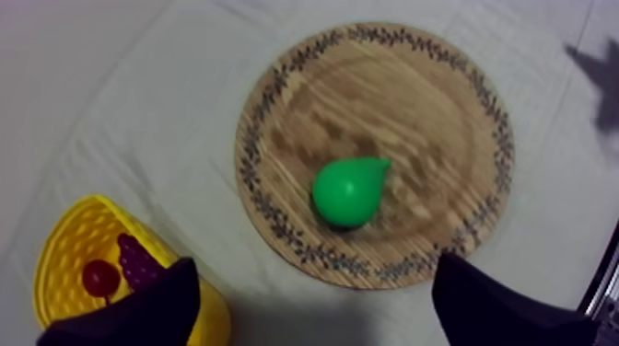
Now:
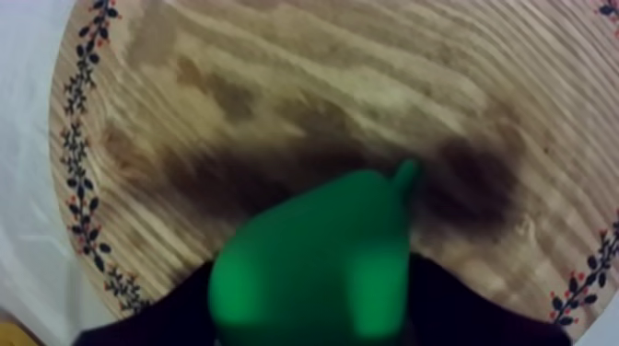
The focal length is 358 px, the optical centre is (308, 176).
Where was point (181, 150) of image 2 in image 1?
[306, 146]
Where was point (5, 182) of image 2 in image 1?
[189, 144]
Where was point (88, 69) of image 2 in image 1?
[268, 105]
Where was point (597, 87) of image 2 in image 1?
[480, 143]
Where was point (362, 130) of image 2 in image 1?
[379, 149]
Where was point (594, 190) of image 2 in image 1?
[477, 186]
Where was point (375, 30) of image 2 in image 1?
[390, 115]
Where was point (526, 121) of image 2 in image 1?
[444, 153]
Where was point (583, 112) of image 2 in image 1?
[472, 153]
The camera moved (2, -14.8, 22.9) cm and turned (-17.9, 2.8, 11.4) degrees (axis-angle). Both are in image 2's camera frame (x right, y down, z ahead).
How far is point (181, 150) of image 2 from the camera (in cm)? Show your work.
Same point in image 1: (306, 146)
Lens distortion: too large to triangulate
Depth by eye ≈ 16.3 cm
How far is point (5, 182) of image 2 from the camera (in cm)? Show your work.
Same point in image 1: (189, 144)
Lens distortion: too large to triangulate
Depth by eye ≈ 18.8 cm
